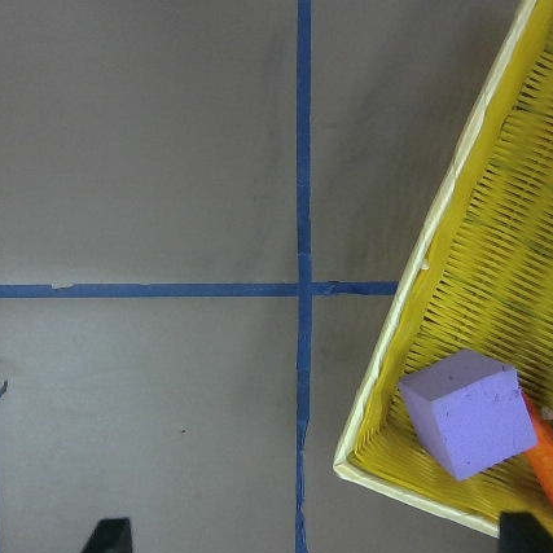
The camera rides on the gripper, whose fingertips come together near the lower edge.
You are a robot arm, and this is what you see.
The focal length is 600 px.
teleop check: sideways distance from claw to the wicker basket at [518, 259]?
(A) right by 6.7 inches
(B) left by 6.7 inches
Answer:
(A) right by 6.7 inches
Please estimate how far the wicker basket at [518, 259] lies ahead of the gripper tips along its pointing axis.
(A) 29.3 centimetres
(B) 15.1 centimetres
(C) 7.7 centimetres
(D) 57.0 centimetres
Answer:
(A) 29.3 centimetres
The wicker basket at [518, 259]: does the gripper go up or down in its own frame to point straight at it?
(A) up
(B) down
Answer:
(A) up
